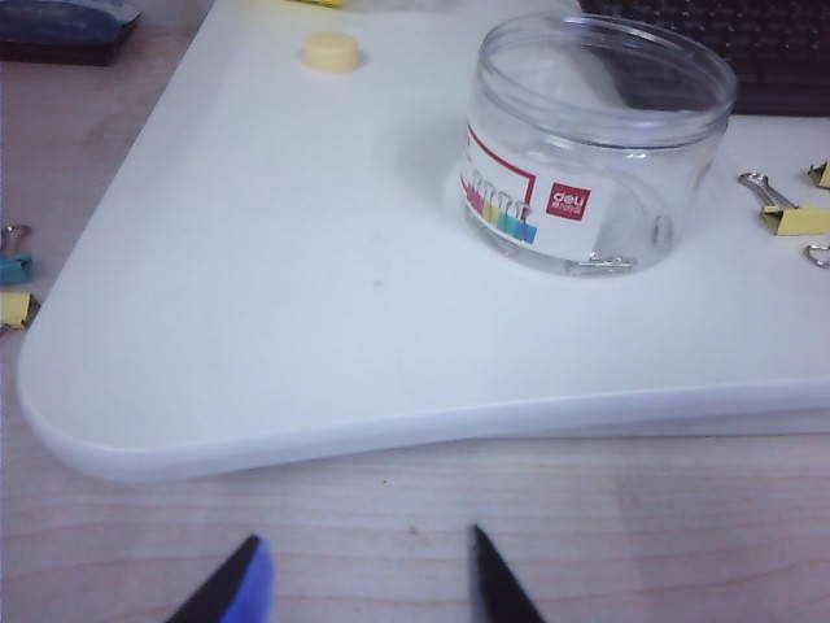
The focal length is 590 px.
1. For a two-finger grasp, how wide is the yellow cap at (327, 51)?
~0.033 m
